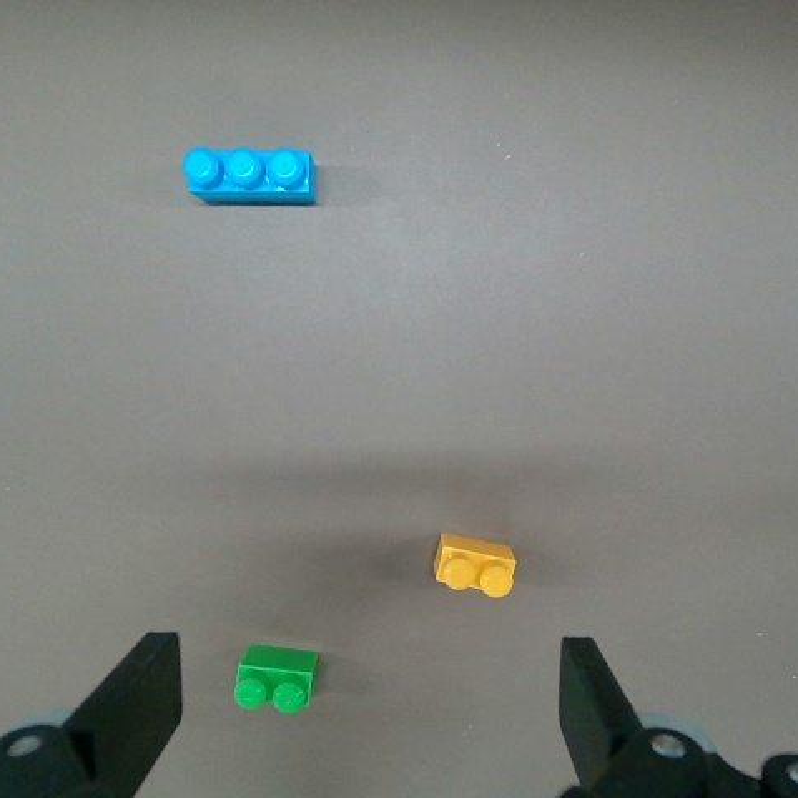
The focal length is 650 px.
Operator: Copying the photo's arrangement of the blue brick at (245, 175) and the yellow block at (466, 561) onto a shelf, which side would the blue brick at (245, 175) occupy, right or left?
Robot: Left
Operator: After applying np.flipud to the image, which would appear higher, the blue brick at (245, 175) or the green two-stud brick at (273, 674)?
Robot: The green two-stud brick
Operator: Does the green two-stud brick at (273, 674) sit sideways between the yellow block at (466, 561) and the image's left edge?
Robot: Yes
